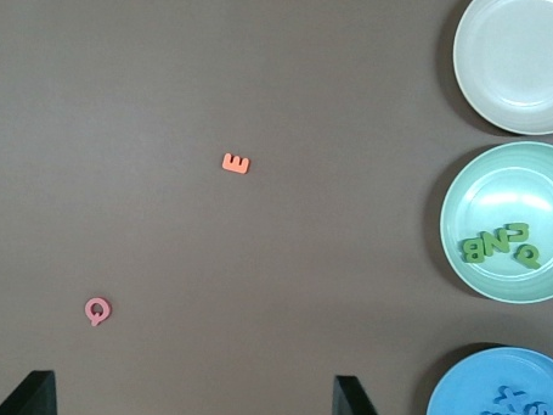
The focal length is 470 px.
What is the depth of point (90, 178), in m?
0.626
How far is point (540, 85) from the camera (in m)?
0.579
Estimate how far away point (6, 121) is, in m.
0.628
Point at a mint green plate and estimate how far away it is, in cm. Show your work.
Pixel: (535, 184)
Edges: (523, 141), (523, 302)
Size in pixels = 302 - 141 = 161 px
Actual size ≈ 19.8 cm
Distance = focal length · actual size / size in pixels = 470 · 19.8 / 161 = 57.8 cm
